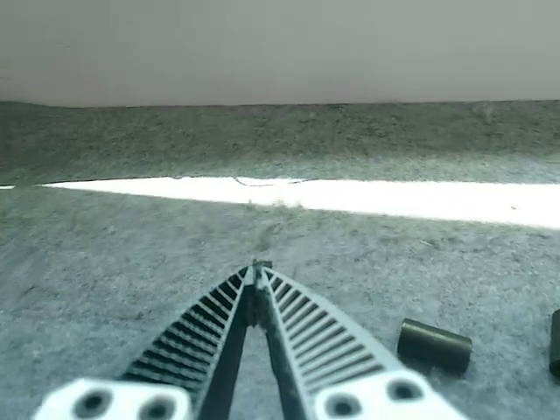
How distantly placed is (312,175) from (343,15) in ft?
0.555

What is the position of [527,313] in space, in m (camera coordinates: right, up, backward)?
(0.140, -0.059, -0.225)

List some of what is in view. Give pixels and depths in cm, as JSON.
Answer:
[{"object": "sleeve", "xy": [435, 344], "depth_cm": 20.1}]

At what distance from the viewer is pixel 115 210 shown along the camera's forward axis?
0.329 meters

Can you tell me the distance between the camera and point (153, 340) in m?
0.091

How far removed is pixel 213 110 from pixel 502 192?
308 mm

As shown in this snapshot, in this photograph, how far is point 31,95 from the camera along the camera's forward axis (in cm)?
50.0

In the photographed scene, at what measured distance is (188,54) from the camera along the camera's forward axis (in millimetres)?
436

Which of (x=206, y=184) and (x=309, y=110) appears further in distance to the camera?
(x=309, y=110)

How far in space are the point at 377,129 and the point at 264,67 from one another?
0.466 ft

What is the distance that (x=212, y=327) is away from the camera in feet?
0.327

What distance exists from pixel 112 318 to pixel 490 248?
249mm

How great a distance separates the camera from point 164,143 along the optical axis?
0.407 metres

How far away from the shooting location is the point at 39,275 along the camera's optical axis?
28.1 cm

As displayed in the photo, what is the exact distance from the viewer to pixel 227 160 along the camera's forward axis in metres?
0.374

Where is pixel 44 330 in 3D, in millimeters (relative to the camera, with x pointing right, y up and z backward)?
(-146, -74, -245)

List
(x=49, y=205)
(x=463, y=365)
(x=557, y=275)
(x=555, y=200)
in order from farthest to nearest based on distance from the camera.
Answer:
(x=49, y=205) → (x=555, y=200) → (x=557, y=275) → (x=463, y=365)

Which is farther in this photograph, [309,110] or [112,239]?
[309,110]
